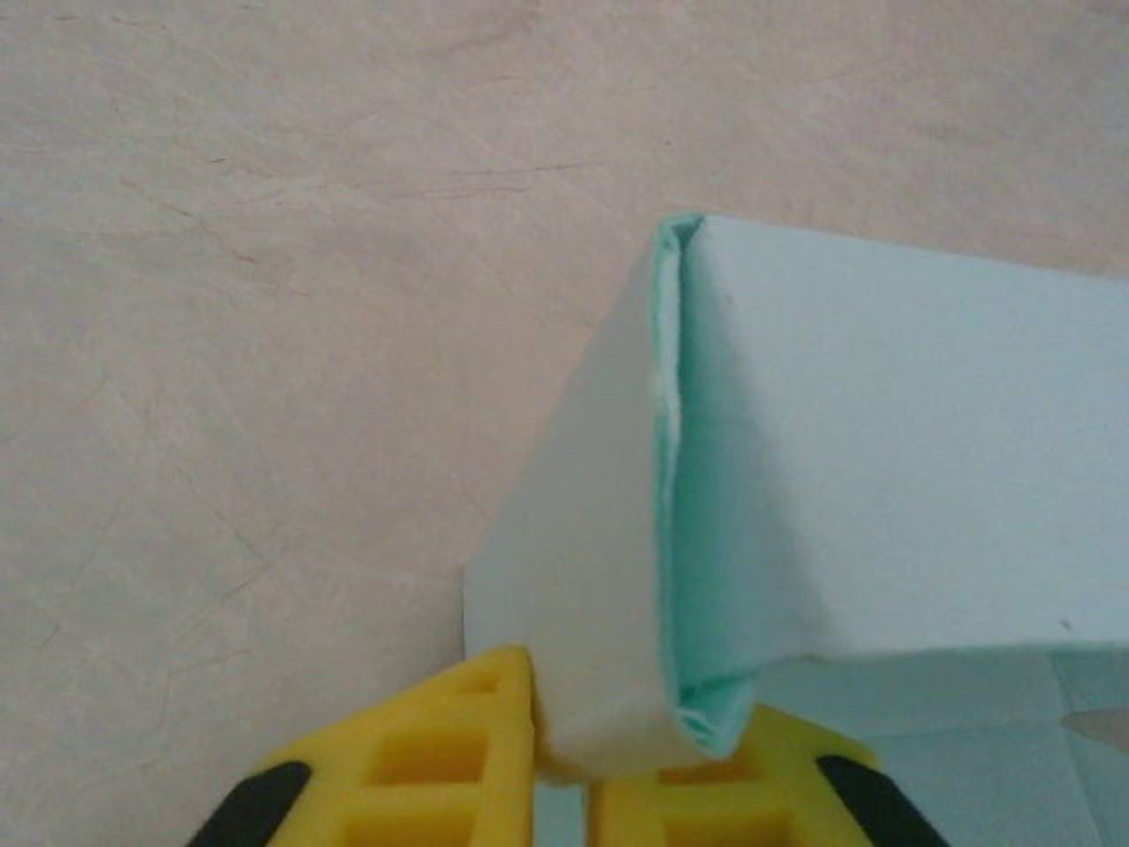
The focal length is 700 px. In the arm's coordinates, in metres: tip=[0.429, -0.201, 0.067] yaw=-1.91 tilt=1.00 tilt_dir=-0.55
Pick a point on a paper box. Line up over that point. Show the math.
Paper box: at (881, 477)
Where the gripper would land: (560, 687)
Offset right in the picture ≈ 0.012 m
Offset up in the picture ≈ 0.009 m
Picture right, in the arm's axes = (cos(yaw), sin(yaw)) = (cos(-1.91), sin(-1.91)) = (-0.333, -0.943)
Picture up, in the arm's axes = (-sin(yaw), cos(yaw)) = (0.943, -0.333)
Move = offset right × picture right + offset up × picture up = 0.012 × (-0.333, -0.943) + 0.009 × (0.943, -0.333) = (0.004, -0.014) m
Target = tip + move = (0.429, -0.201) + (0.004, -0.014) = (0.433, -0.215) m
Distance to move = √(0.004² + (-0.014)²) = 0.015 m
Already lined up (within 0.02 m)? 0.015 < 0.02, so yes
